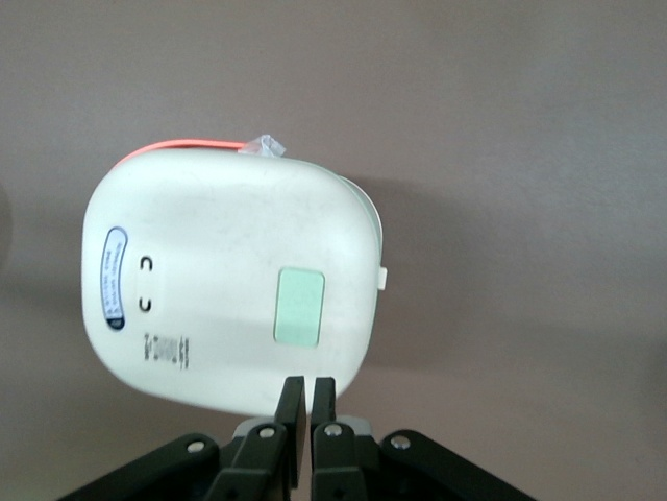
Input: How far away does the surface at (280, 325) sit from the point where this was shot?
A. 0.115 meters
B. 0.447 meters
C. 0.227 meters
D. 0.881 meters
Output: C
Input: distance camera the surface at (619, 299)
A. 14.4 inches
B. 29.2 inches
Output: A
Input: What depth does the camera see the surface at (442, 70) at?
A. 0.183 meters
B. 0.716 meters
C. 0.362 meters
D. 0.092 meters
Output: C
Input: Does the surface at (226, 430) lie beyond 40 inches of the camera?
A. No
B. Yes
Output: A
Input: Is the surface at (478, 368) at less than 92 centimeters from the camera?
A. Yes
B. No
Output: A
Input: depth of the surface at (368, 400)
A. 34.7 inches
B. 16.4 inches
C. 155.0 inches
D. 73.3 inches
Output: B
